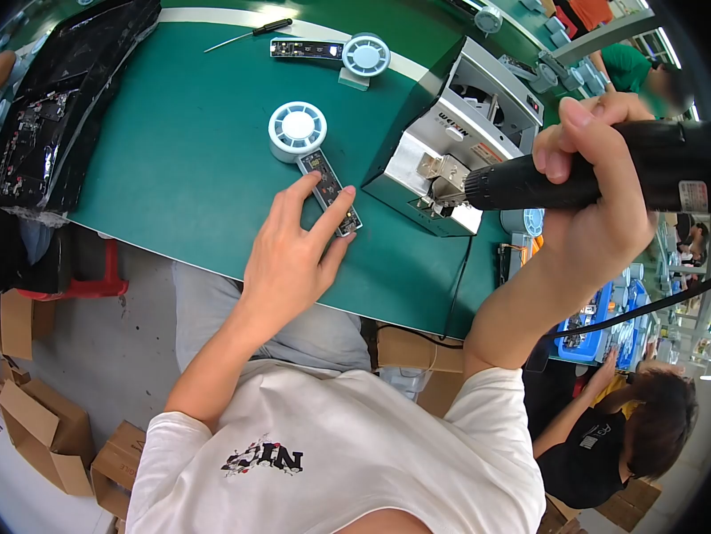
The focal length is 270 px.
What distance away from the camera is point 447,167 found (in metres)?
0.24

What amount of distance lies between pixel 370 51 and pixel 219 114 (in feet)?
0.66

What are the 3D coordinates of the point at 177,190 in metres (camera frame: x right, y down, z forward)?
(-0.207, -0.091, 0.262)

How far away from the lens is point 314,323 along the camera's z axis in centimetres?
44.1

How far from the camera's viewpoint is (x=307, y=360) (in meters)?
0.45

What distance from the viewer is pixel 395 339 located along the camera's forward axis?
83.3 cm

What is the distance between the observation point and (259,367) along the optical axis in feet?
1.40

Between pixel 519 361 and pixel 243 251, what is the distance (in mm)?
344

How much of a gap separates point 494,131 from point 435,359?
0.76 metres

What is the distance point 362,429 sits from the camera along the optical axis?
0.897 feet

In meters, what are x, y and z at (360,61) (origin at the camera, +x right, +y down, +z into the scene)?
(0.010, -0.253, 0.266)

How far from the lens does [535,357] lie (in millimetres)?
405

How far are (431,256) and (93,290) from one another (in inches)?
46.18

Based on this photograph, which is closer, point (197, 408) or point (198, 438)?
point (198, 438)

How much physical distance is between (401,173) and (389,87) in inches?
7.28

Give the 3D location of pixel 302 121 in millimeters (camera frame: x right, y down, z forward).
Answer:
(-51, -145, 242)

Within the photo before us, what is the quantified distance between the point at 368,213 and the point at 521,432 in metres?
0.32

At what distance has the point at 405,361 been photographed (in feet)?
2.65

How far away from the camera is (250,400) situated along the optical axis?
1.174 feet
